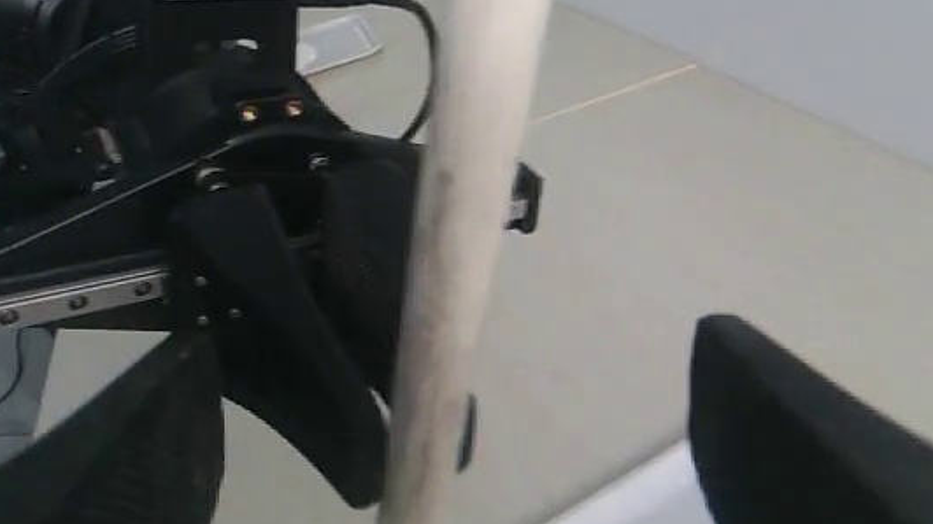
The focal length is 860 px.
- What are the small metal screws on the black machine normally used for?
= They are used to fasten parts together.
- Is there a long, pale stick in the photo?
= Yes, there is a long, pale stick in the photo.
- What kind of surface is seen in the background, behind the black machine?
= A plain, light beige-grey surface
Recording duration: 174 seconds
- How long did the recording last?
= The recording lasted 174 seconds.
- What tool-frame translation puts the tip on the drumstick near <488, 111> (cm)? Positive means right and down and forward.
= 0.4, -4.0, 0.2
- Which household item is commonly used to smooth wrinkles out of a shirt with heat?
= A clothes iron
